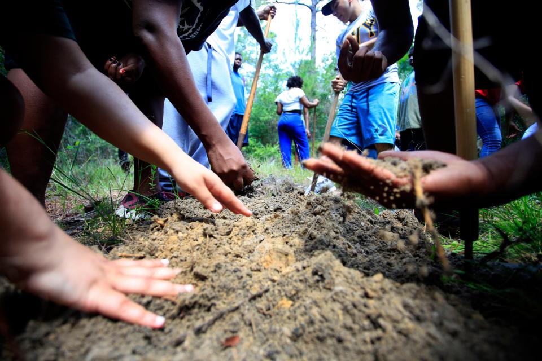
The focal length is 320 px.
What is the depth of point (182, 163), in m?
0.811
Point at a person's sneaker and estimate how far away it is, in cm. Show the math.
Location: (141, 205)
Opposite edges: (114, 212), (174, 194)
Size in the image = sqrt((174 - 114)^2 + (212 - 194)^2) = 63 px
Actual size ≈ 24.0 cm
Distance = focal length * actual size / size in the image = 320 * 24.0 / 63 = 121.9 cm
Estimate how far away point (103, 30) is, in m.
1.246
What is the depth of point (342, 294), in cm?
64.8
